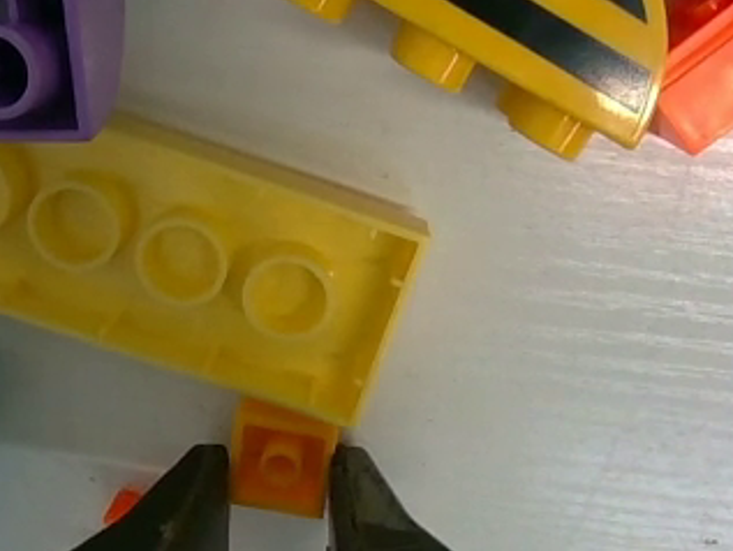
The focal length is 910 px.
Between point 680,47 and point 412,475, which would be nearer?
point 680,47

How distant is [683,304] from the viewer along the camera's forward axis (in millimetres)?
138

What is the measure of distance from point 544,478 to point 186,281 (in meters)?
0.066

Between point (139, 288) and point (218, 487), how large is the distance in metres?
0.031

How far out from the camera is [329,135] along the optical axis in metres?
0.133

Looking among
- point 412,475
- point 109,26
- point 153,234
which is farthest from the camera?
point 412,475

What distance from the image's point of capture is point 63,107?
9.7cm

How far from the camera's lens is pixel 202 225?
12.5 centimetres

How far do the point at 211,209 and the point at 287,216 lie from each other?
0.011 meters

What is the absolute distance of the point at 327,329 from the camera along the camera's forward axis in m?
0.133

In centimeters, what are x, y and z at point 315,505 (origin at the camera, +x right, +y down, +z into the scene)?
(-0.8, 3.8, 14.5)

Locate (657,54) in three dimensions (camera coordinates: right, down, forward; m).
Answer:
(0.030, -0.023, 0.099)

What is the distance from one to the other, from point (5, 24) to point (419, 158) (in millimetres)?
62

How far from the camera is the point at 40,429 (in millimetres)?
149

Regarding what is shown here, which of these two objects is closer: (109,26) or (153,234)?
(109,26)

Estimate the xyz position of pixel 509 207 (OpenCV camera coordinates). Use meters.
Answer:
(0.021, -0.010, 0.135)

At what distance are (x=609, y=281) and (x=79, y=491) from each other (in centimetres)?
9.5

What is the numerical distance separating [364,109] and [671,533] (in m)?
0.086

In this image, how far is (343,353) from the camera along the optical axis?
5.29 inches

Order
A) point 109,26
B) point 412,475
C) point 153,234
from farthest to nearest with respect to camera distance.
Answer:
point 412,475 > point 153,234 > point 109,26

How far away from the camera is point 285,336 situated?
0.426 ft

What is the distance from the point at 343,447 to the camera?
0.464 feet

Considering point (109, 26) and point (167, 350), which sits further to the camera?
point (167, 350)
